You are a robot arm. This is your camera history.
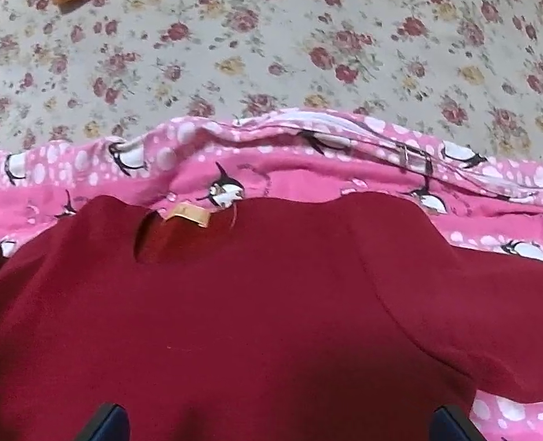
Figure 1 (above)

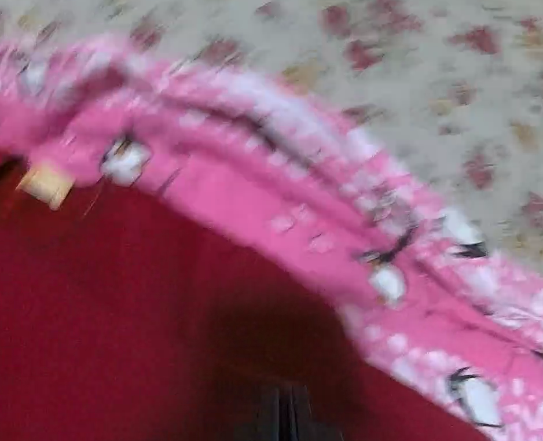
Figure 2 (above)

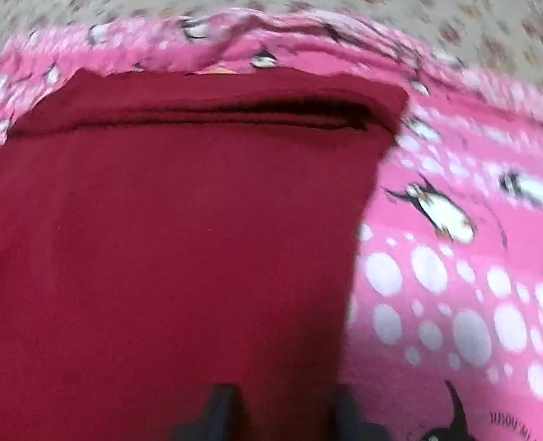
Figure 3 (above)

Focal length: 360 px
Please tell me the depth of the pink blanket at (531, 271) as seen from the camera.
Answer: Approximately 15.4 cm.
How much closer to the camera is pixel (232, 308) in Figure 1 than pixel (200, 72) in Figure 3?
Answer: 25.5 cm.
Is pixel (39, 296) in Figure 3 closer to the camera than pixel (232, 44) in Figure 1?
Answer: Yes.
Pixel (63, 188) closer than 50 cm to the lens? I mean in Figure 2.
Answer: Yes.
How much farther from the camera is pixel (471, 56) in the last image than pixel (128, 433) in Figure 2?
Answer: 28.2 cm.
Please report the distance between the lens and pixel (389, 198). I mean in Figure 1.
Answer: Approximately 25.7 cm.
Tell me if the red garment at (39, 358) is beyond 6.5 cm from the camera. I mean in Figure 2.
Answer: Yes.
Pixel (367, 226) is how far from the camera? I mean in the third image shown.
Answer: Approximately 17.1 cm.
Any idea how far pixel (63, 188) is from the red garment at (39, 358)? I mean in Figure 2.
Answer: Approximately 12.1 cm.
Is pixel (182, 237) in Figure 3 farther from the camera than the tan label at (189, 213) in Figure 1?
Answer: No.
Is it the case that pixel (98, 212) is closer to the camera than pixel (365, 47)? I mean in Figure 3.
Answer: Yes.
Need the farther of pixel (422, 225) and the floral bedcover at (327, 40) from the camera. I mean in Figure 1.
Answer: The floral bedcover at (327, 40).
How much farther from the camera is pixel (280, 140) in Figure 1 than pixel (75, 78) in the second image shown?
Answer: 12.2 cm.
